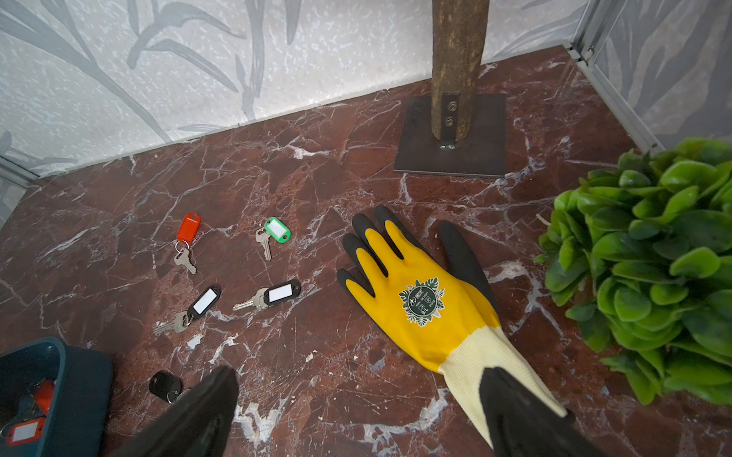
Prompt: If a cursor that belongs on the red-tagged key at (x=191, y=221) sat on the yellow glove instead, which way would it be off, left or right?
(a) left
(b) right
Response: b

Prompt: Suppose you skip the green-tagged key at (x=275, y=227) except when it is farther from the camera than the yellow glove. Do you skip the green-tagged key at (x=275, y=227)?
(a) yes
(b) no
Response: b

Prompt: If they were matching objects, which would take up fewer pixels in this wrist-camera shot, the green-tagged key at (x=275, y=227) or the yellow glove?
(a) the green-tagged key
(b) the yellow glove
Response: a

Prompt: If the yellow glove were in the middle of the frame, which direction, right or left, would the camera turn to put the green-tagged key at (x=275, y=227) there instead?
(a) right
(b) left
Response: b

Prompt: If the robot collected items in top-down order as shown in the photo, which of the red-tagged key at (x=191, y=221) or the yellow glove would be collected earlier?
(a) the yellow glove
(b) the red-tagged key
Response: b

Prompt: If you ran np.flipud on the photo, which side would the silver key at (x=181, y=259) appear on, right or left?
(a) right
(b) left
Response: b

